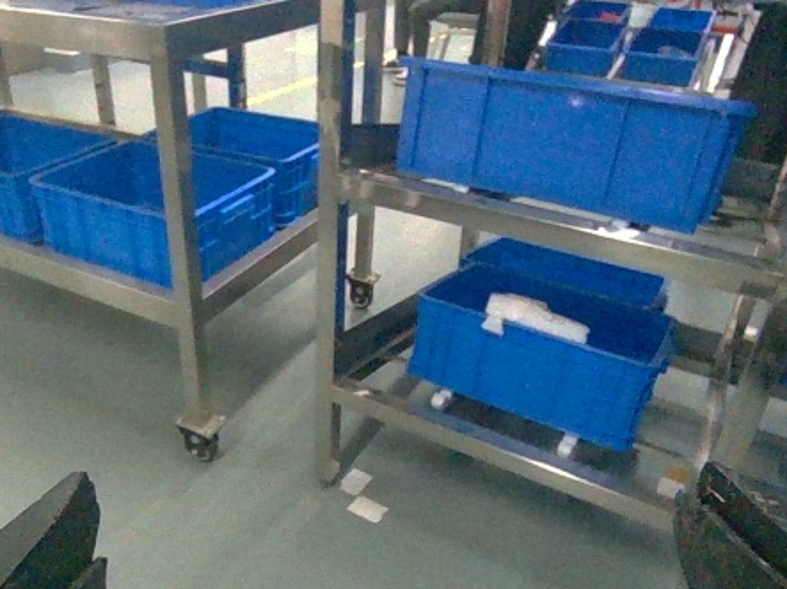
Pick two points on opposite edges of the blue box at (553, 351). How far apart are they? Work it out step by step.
Real span ≈ 40.9 cm
Endpoints: (420, 303), (653, 387)
Span in pixels = √((653 - 420)² + (387 - 303)²) = 248 px
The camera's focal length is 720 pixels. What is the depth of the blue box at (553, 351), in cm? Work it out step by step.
Distance from the camera = focal length · real span / span in pixels = 720 · 40.9 / 248 = 118.7 cm
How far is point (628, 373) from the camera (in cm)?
115.0
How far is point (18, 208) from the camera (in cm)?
153.5
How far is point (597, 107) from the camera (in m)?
0.954
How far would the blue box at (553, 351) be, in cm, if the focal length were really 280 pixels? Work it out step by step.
Distance from the camera = focal length · real span / span in pixels = 280 · 40.9 / 248 = 46.2 cm
